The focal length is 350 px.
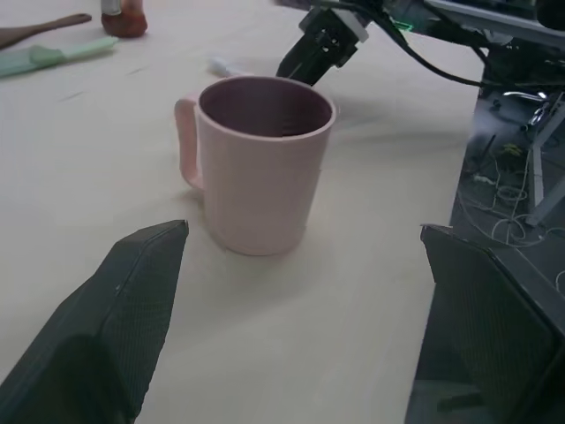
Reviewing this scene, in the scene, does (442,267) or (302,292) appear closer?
(442,267)

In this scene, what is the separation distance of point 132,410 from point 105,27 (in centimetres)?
56.4

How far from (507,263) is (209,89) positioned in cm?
18.9

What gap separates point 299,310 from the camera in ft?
0.708

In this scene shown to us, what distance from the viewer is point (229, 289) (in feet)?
0.723

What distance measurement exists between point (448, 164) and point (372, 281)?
0.621ft

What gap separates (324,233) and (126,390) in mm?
208

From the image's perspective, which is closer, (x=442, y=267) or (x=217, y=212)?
(x=442, y=267)

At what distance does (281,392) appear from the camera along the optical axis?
0.181 meters

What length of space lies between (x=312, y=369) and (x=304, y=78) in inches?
11.01

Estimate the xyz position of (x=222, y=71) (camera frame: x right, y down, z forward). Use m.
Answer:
(-0.076, -0.182, 0.444)

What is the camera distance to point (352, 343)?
8.12 inches

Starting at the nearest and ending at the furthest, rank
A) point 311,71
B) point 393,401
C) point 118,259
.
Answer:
point 118,259
point 393,401
point 311,71

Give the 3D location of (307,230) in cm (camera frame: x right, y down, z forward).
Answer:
(1.9, 1.3, 26.2)

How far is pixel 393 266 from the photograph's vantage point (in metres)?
0.249

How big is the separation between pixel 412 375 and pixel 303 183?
0.420 feet

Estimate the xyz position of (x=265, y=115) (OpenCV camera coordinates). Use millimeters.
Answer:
(-12, -68, 241)

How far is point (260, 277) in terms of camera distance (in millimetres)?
229

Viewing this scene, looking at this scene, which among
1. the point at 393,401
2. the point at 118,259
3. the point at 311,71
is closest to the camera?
the point at 118,259

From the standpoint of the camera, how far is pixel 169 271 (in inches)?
3.42

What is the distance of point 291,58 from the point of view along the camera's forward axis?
1.163ft

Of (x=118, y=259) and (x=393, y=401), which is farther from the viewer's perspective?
(x=393, y=401)

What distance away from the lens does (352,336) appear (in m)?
0.209
